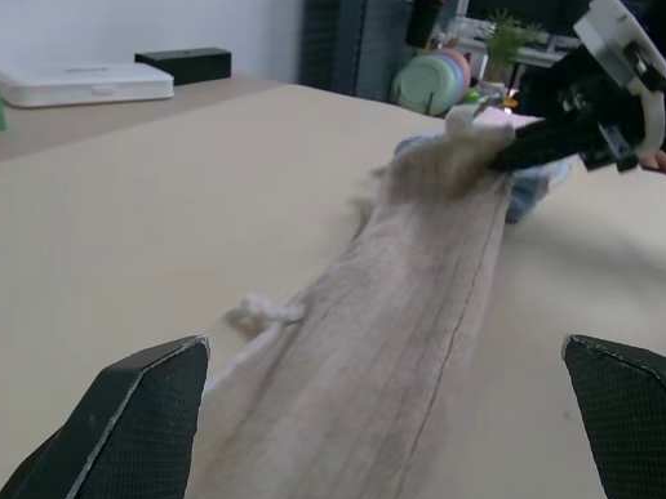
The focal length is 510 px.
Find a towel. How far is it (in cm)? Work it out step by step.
Location: (378, 386)
Endpoints: (248, 344), (438, 407)
Size in the image = √((438 - 248)² + (407 - 344)²) = 200 px
Physical size ≈ 9.2 cm
Distance = focal length × physical size / size in the image = 510 × 9.2 / 200 = 23.5 cm
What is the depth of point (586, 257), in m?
0.402
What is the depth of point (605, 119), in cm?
32.8
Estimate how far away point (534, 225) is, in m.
0.445
